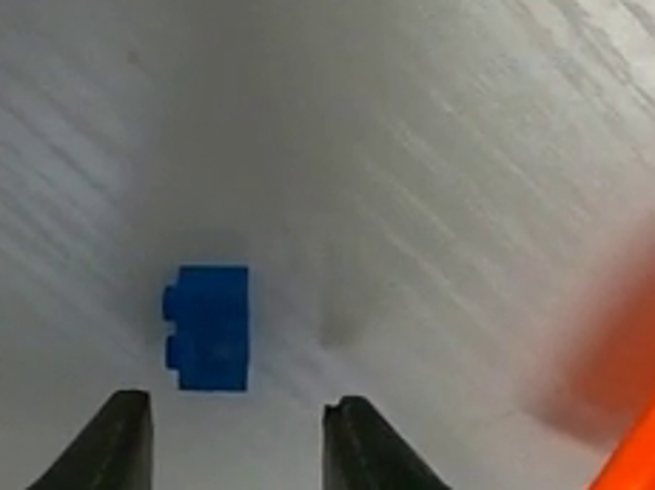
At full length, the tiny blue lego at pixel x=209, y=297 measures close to two centimetres.
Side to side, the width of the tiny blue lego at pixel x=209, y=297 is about one centimetre.
